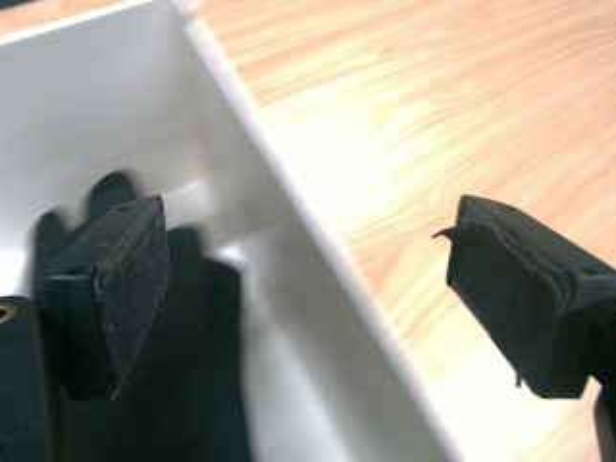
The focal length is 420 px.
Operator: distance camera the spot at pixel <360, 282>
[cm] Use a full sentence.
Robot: The spot at pixel <360, 282> has a depth from the camera of 28.8 cm.
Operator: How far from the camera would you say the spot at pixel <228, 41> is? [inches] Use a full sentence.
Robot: Measured from the camera, the spot at pixel <228, 41> is 14.2 in away.
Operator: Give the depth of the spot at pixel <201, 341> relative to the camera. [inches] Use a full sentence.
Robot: In this image, the depth of the spot at pixel <201, 341> is roughly 9.7 in.
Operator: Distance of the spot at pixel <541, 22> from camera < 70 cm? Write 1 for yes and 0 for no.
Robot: 1
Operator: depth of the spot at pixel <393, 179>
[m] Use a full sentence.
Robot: The camera sees the spot at pixel <393, 179> at a depth of 0.326 m.
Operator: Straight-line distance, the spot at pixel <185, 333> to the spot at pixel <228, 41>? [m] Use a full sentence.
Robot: The distance separating the spot at pixel <185, 333> and the spot at pixel <228, 41> is roughly 0.255 m.
